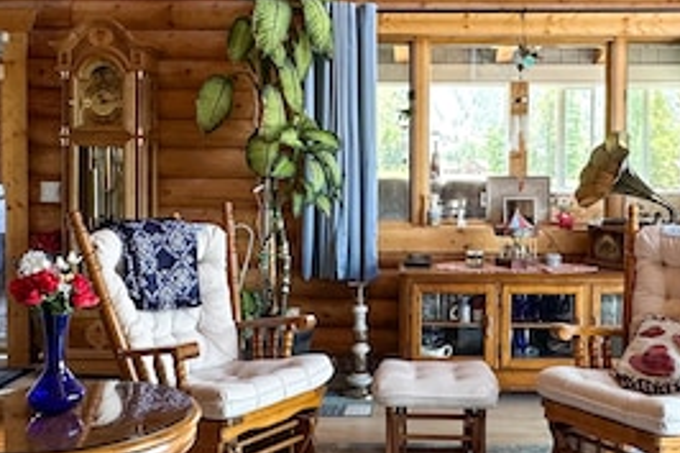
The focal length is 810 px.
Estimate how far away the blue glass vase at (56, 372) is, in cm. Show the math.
Endpoints: (64, 311), (47, 418)
Real size ≈ 30.8 cm
Size in pixels = sqrt((64 - 47)^2 + (418 - 311)^2) = 108 px
Depth = focal length * real size / size in pixels = 810 * 30.8 / 108 = 231.0 cm
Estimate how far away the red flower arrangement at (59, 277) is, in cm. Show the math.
Endpoints: (9, 291), (96, 291)
Real size ≈ 24.2 cm
Size in pixels = 96 - 9 = 87 px
Depth = focal length * real size / size in pixels = 810 * 24.2 / 87 = 225.3 cm
